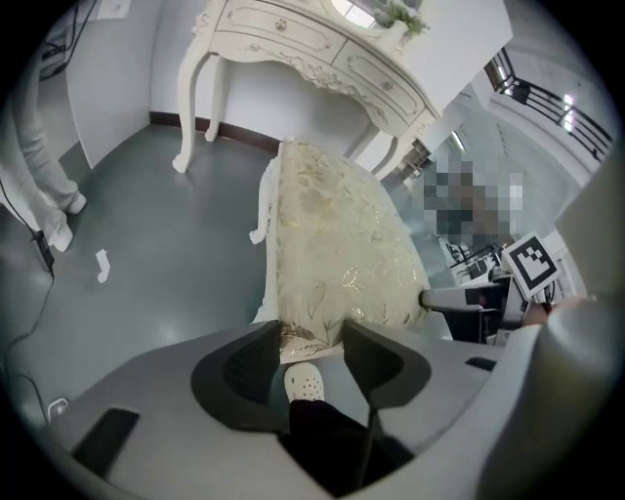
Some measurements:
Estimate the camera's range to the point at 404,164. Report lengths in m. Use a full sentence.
The point at 404,164 sits 3.204 metres from the camera.
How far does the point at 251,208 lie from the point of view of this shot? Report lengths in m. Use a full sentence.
From where the picture was taken, the point at 251,208 is about 0.640 metres away.
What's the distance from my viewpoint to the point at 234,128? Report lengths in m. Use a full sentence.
The point at 234,128 is at a depth of 0.748 metres.
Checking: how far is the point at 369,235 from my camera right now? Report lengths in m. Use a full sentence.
In camera coordinates, the point at 369,235 has a depth of 0.138 metres.
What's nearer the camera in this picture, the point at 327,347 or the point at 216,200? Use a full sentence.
The nearer to the camera, of the point at 327,347 and the point at 216,200, is the point at 327,347.
